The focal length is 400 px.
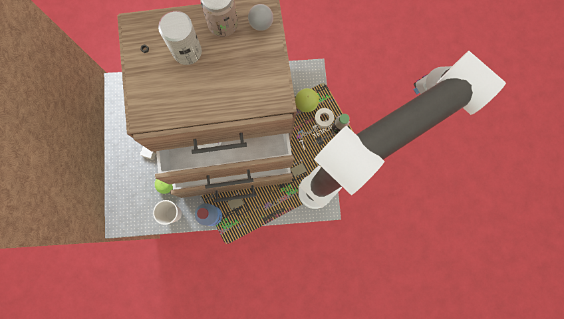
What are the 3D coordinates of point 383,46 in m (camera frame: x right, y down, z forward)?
(0.529, -0.591, 2.107)

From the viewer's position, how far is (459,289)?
1901mm

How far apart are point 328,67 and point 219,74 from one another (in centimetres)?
126.1

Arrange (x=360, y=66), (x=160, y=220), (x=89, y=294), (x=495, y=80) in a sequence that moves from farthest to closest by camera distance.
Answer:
(x=360, y=66) > (x=89, y=294) > (x=160, y=220) > (x=495, y=80)

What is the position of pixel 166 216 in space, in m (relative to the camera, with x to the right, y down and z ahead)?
(-0.368, 0.184, 1.289)

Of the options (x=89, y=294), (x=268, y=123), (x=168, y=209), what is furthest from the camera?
(x=89, y=294)

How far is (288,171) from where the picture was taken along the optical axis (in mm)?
1212

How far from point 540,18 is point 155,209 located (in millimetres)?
2190

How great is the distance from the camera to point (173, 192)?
116.7cm

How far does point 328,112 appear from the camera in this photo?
53.21 inches

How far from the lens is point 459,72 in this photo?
2.461ft

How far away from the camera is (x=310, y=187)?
1.128 m

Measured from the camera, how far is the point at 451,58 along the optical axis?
2.105m

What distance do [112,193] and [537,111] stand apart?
2.032m

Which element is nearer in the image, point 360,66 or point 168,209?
point 168,209

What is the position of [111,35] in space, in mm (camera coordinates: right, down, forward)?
(-879, -639, 2083)

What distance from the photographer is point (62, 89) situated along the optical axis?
3.555ft

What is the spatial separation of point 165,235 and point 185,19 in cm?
133.0

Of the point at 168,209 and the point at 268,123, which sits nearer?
the point at 268,123

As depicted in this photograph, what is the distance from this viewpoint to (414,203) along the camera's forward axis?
1.967 meters

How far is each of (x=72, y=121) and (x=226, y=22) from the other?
56.4cm

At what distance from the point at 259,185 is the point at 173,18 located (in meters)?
0.601

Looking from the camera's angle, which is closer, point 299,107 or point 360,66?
point 299,107
